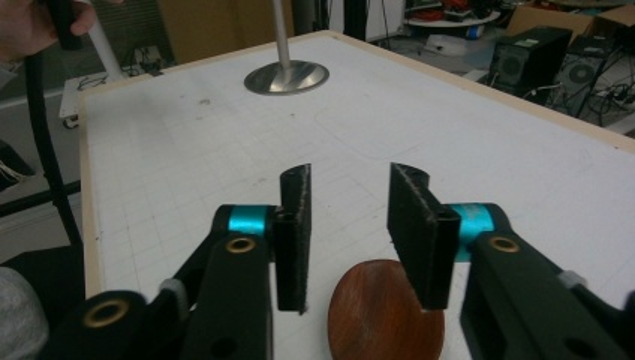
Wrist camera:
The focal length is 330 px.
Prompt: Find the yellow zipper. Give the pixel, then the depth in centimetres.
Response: Yellow zipper not visible

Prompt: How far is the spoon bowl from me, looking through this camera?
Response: 20.5 cm

